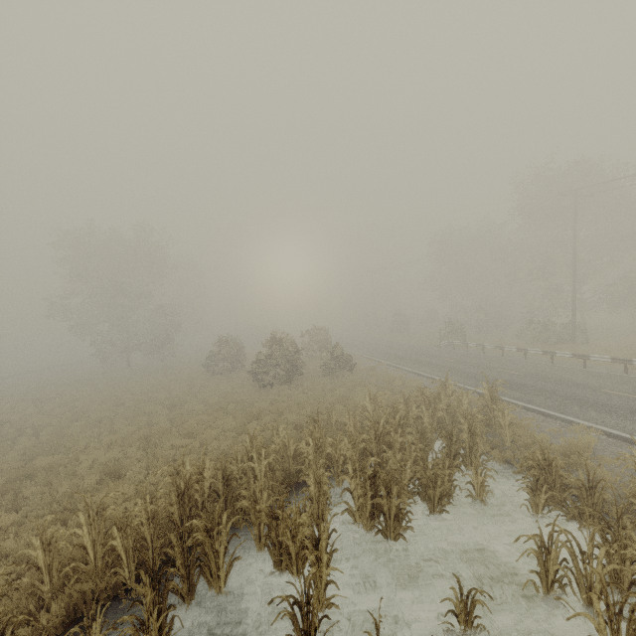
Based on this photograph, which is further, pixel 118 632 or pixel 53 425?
pixel 53 425

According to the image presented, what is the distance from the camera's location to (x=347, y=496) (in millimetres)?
8977

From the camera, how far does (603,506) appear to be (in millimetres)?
7262

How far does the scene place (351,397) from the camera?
16625mm

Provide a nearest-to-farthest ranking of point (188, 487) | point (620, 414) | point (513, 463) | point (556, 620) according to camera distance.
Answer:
1. point (556, 620)
2. point (188, 487)
3. point (513, 463)
4. point (620, 414)

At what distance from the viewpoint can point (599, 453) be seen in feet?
30.2

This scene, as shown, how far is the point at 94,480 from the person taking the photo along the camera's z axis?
10172mm

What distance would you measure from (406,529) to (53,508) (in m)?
9.78

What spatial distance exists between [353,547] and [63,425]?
690 inches

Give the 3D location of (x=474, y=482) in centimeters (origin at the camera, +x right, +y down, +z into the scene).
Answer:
(398, 419, 809)

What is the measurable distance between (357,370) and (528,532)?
16638mm

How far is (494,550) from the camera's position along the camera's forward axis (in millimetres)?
6949

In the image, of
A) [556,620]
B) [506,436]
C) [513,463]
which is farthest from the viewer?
[506,436]

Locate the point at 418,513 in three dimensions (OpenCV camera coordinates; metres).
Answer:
(2.60, 5.03, 8.19)

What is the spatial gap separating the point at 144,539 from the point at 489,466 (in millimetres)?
9531

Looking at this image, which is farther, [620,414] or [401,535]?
[620,414]

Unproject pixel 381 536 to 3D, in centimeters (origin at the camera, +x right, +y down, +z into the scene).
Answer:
(149, 515, 751)

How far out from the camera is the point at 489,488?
9000 mm

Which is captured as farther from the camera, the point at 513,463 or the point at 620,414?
the point at 620,414
